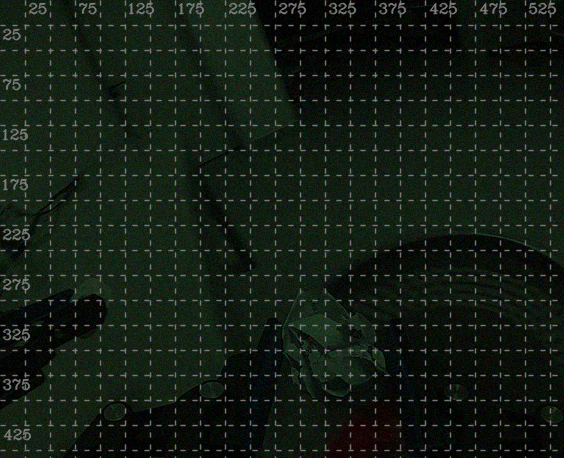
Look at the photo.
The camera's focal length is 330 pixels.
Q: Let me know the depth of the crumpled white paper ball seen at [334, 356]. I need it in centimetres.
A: Looking through the camera, the crumpled white paper ball seen at [334, 356] is about 10.1 centimetres away.
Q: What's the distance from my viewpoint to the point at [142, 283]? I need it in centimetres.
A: The distance from the camera to the point at [142, 283] is 31.6 centimetres.
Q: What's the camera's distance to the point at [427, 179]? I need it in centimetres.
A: The point at [427, 179] sits 142.3 centimetres from the camera.
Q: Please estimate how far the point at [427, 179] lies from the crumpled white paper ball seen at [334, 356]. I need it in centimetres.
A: As the crow flies, the point at [427, 179] to the crumpled white paper ball seen at [334, 356] is 150.8 centimetres.
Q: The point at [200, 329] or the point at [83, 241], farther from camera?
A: In this photo, of the point at [200, 329] and the point at [83, 241], the more distant one is the point at [83, 241].
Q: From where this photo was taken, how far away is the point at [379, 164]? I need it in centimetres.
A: The depth of the point at [379, 164] is 166.3 centimetres.
